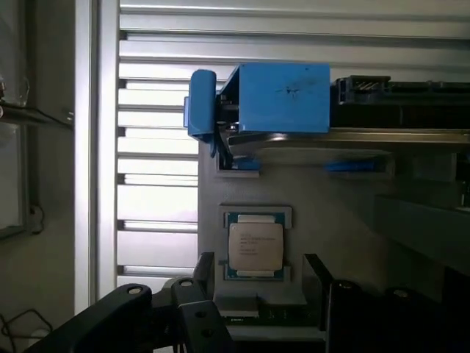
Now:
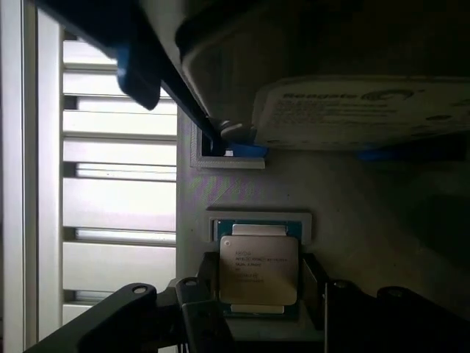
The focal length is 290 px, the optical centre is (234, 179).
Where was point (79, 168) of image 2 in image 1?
[128, 178]
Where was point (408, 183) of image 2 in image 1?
[358, 185]
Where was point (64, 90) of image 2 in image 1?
[119, 123]
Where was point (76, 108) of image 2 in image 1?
[125, 135]
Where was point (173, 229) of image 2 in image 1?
[195, 220]
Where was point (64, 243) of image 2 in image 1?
[118, 232]
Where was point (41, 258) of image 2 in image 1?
[100, 242]
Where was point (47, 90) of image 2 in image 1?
[106, 123]
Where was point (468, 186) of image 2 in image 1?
[399, 187]
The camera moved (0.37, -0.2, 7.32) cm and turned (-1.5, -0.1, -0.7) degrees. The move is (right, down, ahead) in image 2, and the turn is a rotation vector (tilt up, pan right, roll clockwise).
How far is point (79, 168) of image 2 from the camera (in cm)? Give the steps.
Match in image 1: (128, 178)
Lens distortion: small
Without the rotation = (128, 178) rotated by (1.5, 0.1, 0.7) degrees = (129, 169)
Shift in x = 129 - 79 = 50 px
Pixels from centre = 129 - 234 = -105 px
Depth = (focal length × move right - pixels from centre × move ahead) / shift = (290 × 0.37 - (-105) × 7.32) / 50 = (107.3 - (-768.6)) / 50 = 875.9 / 50 = 17.5 cm
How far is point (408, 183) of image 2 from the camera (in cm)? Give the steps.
Match in image 1: (358, 185)
Lens distortion: small
Without the rotation = (358, 185) rotated by (1.5, 0.1, 0.7) degrees = (359, 179)
Shift in x = 359 - 408 = -49 px
Pixels from centre = 359 - 234 = 125 px
Depth = (focal length × move right - pixels from centre × move ahead) / shift = (290 × 0.37 - 125 × 7.32) / (-49) = (107.3 - 915) / (-49) = -807.7 / (-49) = 16.5 cm
